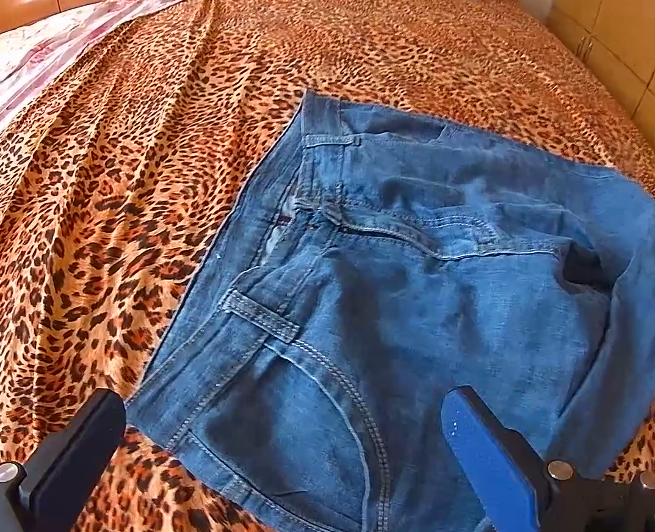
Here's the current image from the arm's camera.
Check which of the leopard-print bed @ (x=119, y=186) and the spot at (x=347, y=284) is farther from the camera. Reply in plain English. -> The leopard-print bed @ (x=119, y=186) is further.
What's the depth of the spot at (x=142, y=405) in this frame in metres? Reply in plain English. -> Depth: 0.185 meters.
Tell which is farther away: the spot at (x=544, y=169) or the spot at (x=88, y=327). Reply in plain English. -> The spot at (x=544, y=169) is the farther one.
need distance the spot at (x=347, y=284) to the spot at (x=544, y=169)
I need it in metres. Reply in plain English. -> approx 0.279 meters
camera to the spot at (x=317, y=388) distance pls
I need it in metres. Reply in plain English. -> It's roughly 0.204 meters from the lens.
